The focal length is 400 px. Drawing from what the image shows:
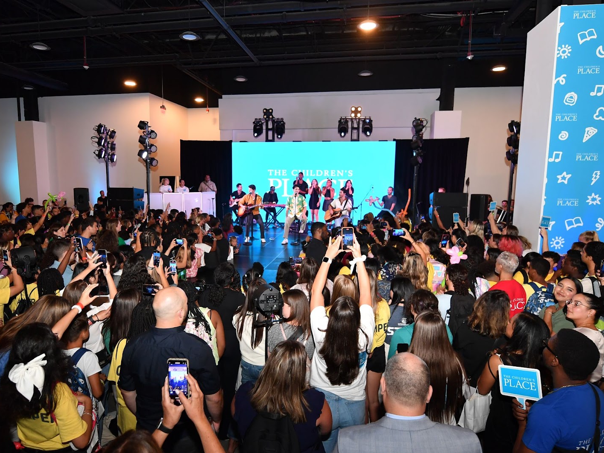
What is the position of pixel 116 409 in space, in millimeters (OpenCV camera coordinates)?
(-1597, 1576, 3436)

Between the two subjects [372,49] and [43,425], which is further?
[372,49]

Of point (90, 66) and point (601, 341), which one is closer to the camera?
point (601, 341)

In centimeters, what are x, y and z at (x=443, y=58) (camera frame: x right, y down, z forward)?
(447, -530, 1280)

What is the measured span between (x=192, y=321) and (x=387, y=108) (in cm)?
1304

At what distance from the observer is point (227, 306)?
10.1ft

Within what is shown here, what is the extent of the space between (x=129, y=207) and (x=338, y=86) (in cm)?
821

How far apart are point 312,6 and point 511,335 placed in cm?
815

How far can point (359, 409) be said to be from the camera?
242 cm

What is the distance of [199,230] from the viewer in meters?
6.18

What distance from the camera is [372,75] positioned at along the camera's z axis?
14019 mm

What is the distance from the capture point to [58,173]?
594 inches

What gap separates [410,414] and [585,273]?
3383 millimetres

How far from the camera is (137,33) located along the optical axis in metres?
11.6

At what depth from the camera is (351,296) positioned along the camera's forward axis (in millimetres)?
2953

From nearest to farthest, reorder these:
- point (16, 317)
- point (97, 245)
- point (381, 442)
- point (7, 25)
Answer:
point (381, 442) < point (16, 317) < point (97, 245) < point (7, 25)

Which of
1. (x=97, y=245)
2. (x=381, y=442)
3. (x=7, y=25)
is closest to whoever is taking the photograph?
(x=381, y=442)

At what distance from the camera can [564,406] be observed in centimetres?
180

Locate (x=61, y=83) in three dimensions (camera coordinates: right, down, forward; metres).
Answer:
(-8.67, -5.17, 14.35)

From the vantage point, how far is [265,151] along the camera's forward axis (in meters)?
14.4

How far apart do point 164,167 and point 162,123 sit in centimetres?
165

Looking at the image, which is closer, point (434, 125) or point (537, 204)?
point (537, 204)

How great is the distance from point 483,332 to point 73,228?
544 centimetres
